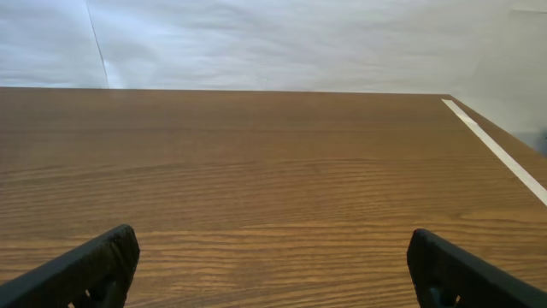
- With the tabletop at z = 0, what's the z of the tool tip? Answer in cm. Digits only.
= 16.9
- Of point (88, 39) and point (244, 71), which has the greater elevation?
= point (88, 39)
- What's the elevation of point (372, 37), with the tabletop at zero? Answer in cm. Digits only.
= 12.4
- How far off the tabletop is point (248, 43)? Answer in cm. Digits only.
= 9.9
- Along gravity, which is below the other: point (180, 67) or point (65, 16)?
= point (180, 67)
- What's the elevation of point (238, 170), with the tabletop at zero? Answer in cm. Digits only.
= 0.0
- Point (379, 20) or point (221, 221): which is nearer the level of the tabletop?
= point (221, 221)
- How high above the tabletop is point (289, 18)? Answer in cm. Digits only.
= 15.0
